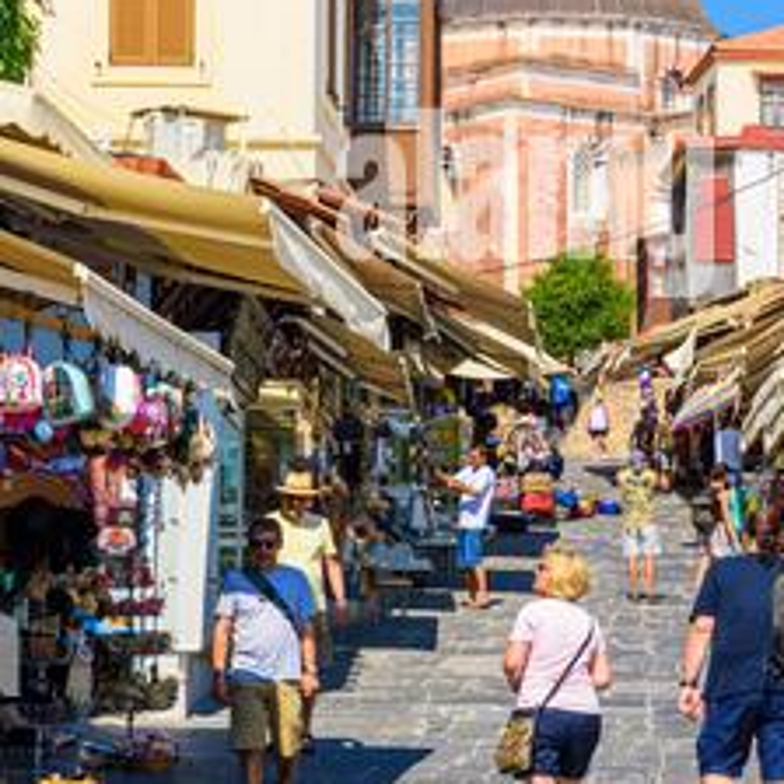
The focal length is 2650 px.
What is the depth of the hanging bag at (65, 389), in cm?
996.1
